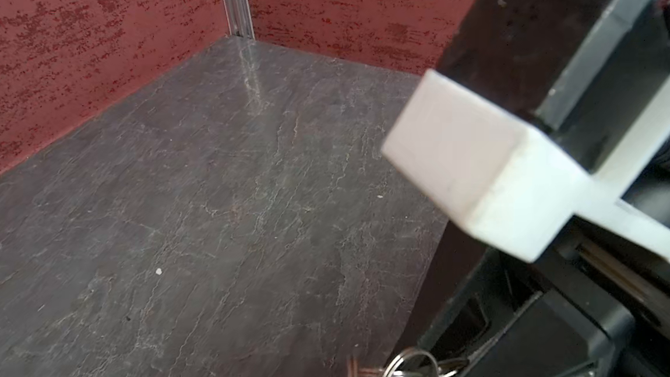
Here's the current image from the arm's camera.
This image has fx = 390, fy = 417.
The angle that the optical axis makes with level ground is 42 degrees.
